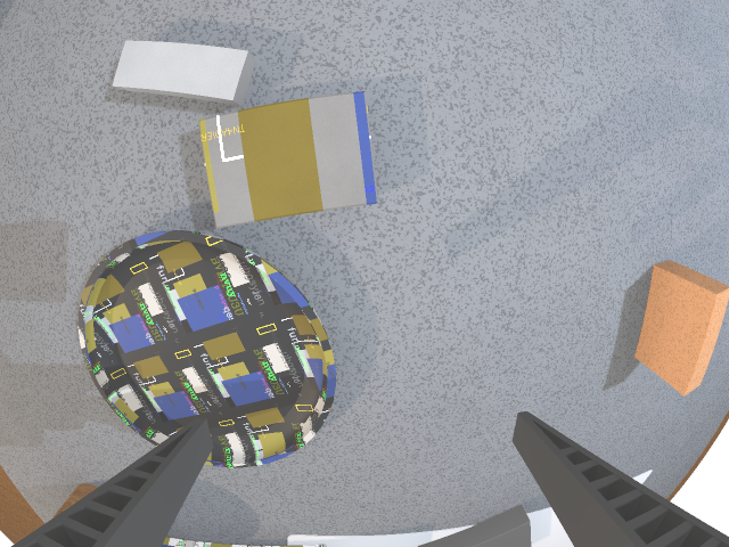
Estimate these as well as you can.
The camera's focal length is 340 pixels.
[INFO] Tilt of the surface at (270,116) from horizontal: 0 deg
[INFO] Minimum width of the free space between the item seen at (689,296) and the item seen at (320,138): 0.211m
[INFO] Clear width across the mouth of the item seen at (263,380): 0.139m
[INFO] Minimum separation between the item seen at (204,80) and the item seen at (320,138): 0.005m
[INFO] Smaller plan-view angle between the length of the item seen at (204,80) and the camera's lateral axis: 16 deg
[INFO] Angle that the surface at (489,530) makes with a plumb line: 0 deg
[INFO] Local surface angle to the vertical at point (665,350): 0 deg
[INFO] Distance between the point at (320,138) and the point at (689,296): 0.244m
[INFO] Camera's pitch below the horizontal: 70 deg
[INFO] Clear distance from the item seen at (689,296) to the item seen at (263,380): 0.231m
